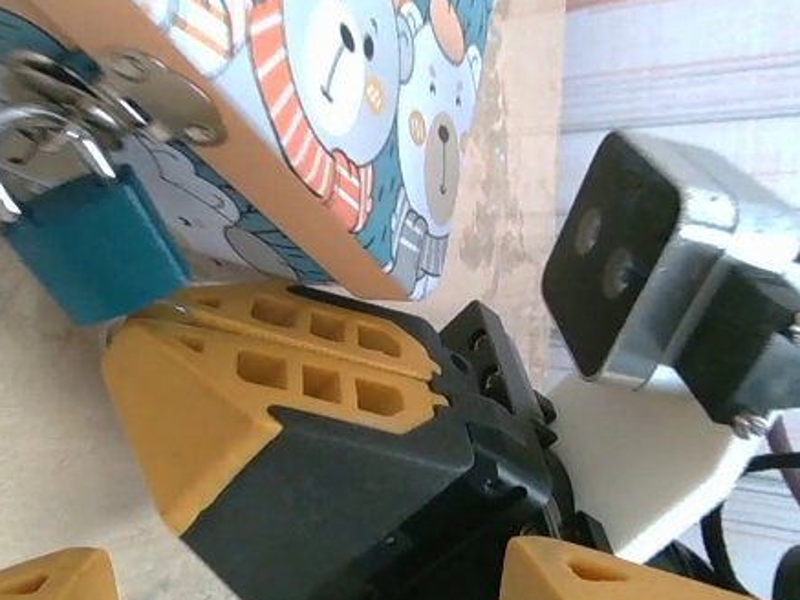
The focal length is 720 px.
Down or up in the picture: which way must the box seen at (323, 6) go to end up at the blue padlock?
Down.
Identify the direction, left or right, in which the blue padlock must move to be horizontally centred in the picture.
Right.
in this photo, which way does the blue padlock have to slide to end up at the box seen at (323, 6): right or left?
Right.
